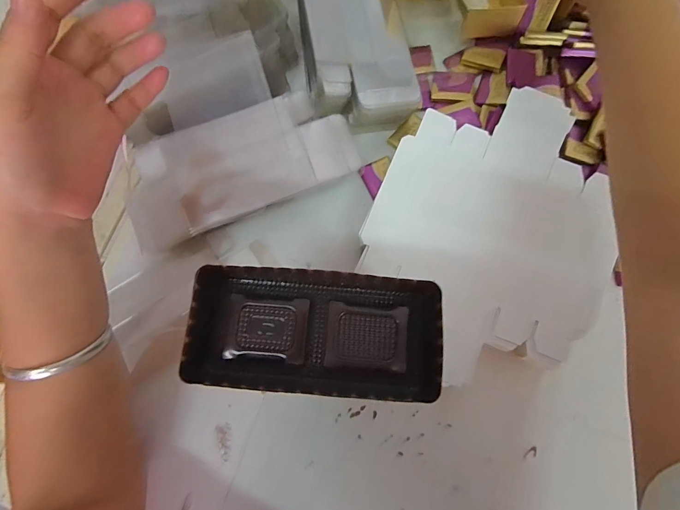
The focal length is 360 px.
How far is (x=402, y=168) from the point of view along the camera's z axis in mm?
307

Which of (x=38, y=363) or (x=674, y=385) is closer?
(x=674, y=385)

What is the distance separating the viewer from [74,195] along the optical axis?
0.207m

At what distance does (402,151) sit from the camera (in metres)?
0.308

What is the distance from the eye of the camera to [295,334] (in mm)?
181

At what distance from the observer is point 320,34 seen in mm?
324

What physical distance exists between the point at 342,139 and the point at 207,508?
32.8 centimetres

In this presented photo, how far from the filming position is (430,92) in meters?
0.357

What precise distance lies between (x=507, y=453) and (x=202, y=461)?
245mm

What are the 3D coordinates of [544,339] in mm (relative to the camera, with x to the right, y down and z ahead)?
(158, 65, 280)

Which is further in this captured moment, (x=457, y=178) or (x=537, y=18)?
(x=537, y=18)

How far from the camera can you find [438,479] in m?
0.286

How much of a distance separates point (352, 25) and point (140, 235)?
0.901 ft

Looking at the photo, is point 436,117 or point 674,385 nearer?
point 674,385

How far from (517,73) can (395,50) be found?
0.392ft

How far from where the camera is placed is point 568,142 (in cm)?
33.4

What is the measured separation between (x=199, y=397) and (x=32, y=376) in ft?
0.396

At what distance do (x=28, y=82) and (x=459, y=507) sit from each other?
38.1 cm

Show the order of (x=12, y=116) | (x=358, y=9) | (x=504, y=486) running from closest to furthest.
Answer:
1. (x=12, y=116)
2. (x=504, y=486)
3. (x=358, y=9)

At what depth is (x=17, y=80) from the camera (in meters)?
0.161

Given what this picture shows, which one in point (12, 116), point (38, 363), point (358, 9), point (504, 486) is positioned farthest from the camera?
point (358, 9)

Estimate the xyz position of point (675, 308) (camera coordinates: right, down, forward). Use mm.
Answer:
(169, 27, 183)

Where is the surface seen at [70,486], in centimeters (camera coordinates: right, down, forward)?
(-17.1, 14.7, 23.0)
